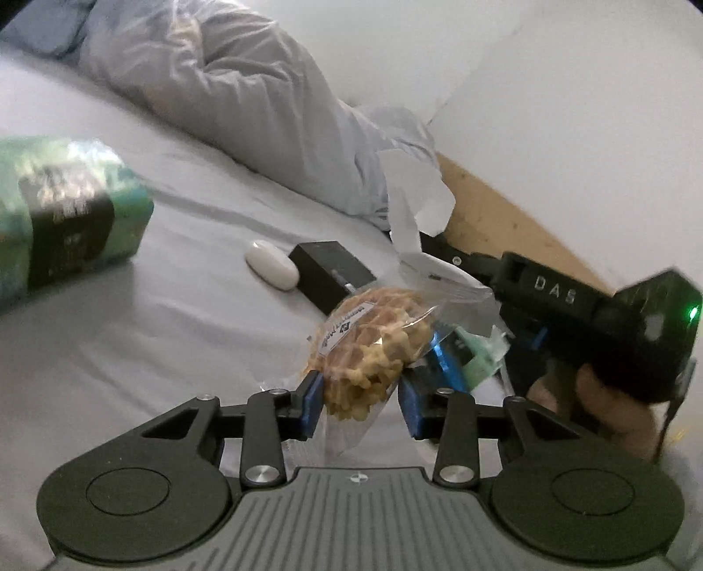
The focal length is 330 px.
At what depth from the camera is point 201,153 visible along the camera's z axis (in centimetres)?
41.4

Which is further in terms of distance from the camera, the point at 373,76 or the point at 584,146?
the point at 373,76

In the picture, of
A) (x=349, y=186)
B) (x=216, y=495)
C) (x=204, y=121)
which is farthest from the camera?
(x=349, y=186)

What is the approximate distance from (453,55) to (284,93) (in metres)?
1.18

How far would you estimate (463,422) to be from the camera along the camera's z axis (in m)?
0.08

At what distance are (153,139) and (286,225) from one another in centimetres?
22.8

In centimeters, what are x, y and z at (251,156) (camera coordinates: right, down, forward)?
(-19.6, -26.0, 51.8)

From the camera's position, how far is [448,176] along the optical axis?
1235mm

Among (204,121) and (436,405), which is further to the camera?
(204,121)

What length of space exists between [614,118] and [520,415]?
133.9 centimetres

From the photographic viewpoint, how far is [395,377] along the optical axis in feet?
0.41

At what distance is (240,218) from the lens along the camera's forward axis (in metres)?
0.34

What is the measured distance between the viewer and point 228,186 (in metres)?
0.39

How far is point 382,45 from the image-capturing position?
1.03 m

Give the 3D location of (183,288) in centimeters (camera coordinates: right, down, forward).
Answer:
(-11.9, -0.9, 19.5)

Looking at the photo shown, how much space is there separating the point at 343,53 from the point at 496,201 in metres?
0.82

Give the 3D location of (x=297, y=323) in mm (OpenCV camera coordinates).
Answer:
(-54, 18, 268)

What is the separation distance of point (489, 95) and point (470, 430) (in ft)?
5.14

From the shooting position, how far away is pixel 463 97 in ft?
4.18

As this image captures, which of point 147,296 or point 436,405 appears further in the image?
point 147,296

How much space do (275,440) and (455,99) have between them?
5.424 feet

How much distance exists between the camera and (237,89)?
429 millimetres

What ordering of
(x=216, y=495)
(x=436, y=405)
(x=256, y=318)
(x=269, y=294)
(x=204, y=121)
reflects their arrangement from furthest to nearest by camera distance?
1. (x=204, y=121)
2. (x=269, y=294)
3. (x=256, y=318)
4. (x=436, y=405)
5. (x=216, y=495)
